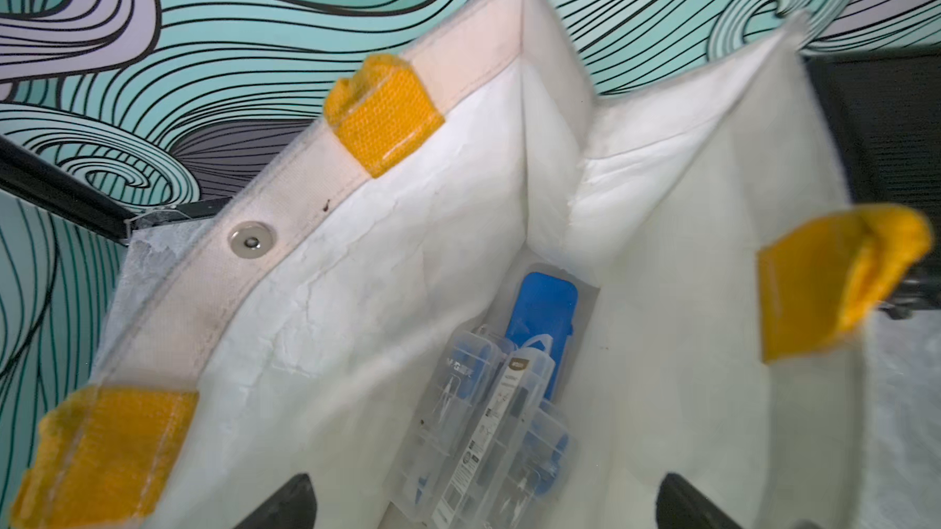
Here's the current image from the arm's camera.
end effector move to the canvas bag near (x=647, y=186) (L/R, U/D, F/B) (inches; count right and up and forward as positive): (3, 2, 4)
